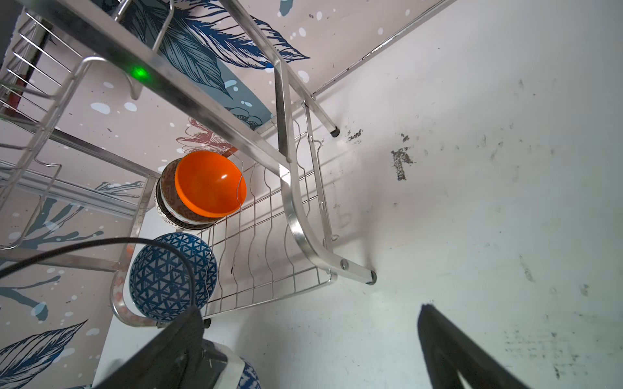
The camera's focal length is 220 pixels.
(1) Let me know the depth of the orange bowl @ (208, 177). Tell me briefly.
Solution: About 37.9 cm.
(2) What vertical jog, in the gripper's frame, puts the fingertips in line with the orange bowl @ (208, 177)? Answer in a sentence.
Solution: The up/down move of the end effector in its own frame that lines it up with the orange bowl @ (208, 177) is 6.3 cm down.
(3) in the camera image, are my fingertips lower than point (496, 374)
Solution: No.
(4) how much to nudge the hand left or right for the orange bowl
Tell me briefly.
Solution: Roughly 17.3 cm to the left for the orange bowl.
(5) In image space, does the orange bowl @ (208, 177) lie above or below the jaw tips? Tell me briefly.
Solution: The orange bowl @ (208, 177) appears above the jaw tips in the frame.
